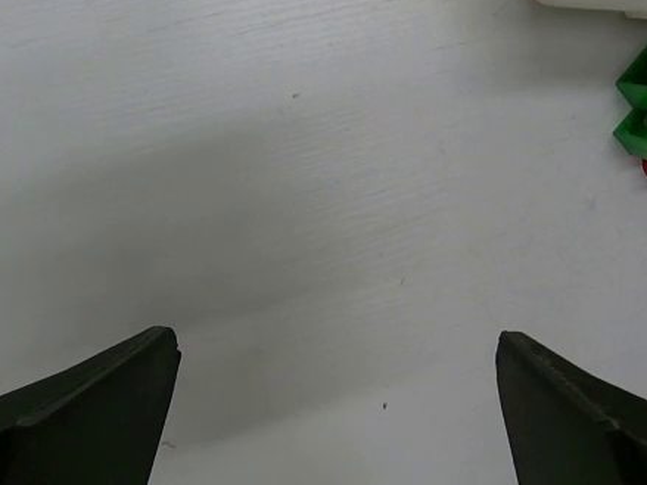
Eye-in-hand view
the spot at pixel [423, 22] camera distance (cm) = 25.4
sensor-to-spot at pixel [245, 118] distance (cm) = 25.0
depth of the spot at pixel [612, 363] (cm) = 35.4
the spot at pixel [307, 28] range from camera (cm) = 24.3
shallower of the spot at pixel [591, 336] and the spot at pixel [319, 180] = spot at pixel [319, 180]
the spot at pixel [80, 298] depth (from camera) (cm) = 25.8
